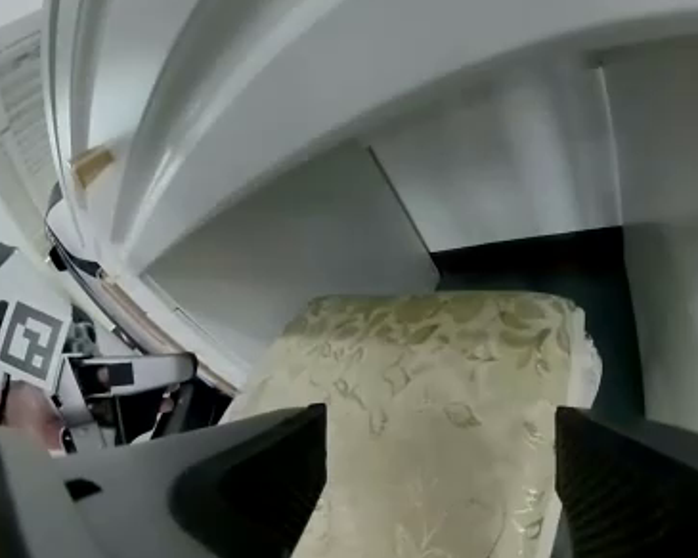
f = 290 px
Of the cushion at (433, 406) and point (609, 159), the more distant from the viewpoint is point (609, 159).
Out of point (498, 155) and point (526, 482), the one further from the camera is point (498, 155).
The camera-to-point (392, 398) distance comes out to 7.9 inches.
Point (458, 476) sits 5.4 inches from the camera.
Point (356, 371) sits 9.6 inches from the camera.
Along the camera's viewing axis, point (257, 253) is 21.3 inches out.
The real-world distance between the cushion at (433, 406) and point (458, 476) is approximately 1.9 inches.
